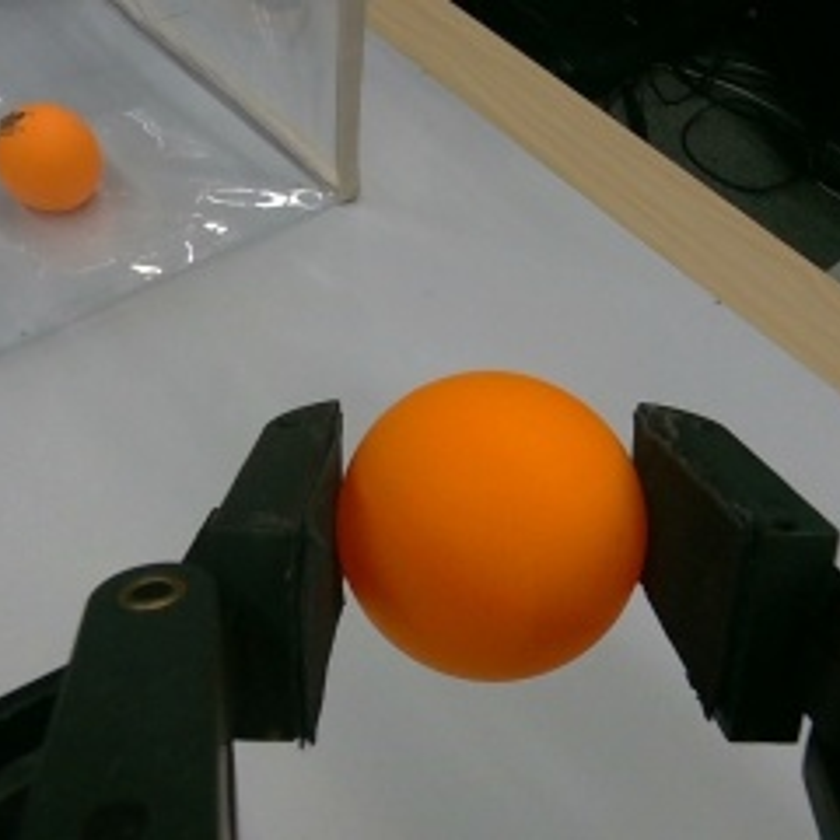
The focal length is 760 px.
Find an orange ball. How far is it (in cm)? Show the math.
Location: (43, 145)
Edges: (45, 103), (45, 208)
Size in the image = 208 - 103 = 105 px
True size ~ 3.8 cm
Depth = focal length * true size / size in the image = 760 * 3.8 / 105 = 27.5 cm
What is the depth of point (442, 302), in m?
0.315
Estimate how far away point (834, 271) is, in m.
1.369
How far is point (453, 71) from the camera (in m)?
0.452
